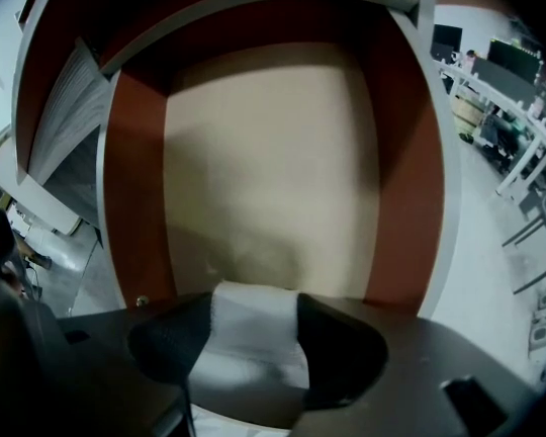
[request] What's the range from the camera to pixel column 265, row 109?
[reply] Maybe 100 mm.
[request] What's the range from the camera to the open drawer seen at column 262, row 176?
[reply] Maybe 107 mm.
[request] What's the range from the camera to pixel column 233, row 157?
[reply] Maybe 107 mm.
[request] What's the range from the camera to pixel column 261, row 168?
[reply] Maybe 106 mm.
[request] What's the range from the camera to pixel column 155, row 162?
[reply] Maybe 105 mm.
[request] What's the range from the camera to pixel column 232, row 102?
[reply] Maybe 101 mm.
